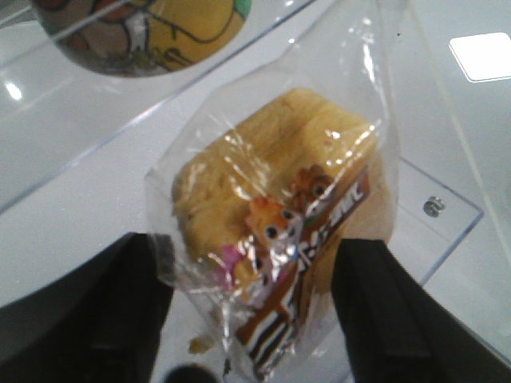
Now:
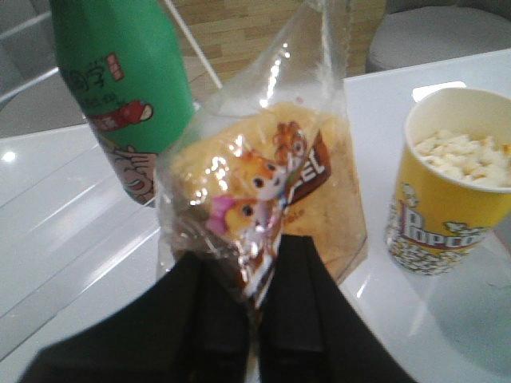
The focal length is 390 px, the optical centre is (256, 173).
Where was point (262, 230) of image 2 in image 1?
moved
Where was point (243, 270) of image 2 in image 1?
moved
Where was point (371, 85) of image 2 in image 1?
out of view
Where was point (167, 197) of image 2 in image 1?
moved
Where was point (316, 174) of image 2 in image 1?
moved
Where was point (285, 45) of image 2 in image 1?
moved
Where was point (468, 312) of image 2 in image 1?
out of view
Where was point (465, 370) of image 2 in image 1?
out of view
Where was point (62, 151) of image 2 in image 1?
[34, 51]
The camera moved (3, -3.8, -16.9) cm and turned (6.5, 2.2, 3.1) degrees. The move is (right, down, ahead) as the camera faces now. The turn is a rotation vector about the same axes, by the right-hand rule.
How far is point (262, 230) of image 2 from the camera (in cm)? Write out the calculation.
In image 1: it moved, so can't triangulate
Depth by eye ~ 9.5 cm
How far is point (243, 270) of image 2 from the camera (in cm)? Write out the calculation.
In image 1: it moved, so can't triangulate
Depth by eye ~ 9.0 cm
